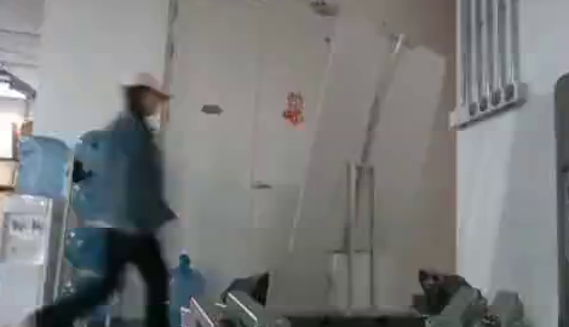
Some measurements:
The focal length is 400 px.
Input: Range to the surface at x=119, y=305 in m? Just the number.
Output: 3.23
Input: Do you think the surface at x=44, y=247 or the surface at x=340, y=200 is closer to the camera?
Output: surface at x=340, y=200
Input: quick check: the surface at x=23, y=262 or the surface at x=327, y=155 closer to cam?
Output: surface at x=327, y=155
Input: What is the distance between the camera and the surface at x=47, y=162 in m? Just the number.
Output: 3.15
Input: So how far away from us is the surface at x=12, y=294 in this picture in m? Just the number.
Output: 2.93
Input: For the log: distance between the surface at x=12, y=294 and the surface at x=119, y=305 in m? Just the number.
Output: 0.70
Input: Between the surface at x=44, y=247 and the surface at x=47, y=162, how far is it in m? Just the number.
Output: 0.63
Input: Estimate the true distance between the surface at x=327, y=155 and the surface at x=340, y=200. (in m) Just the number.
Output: 0.20
